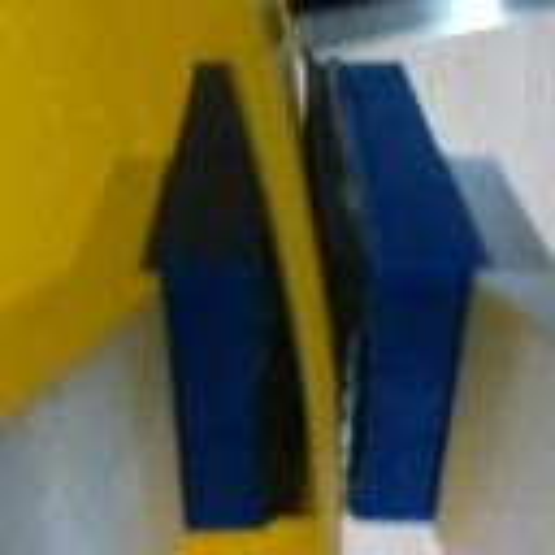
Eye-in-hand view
Question: please estimate depth for the point at (427, 97)
(in cm) Reply in plain English.
Answer: I'd say 30.6cm.

Question: Depth estimate for the point at (492, 49), please. (in cm) Reply in plain English.
Answer: 29.2cm or so.

Question: So how far away from us is the point at (479, 80) in this picture? (in cm) Reply in plain English.
Answer: Roughly 30.1cm.

Question: How far is the point at (505, 93) from where the picture was taken? (in cm) Reply in plain English.
Answer: I'd say 30.3cm.

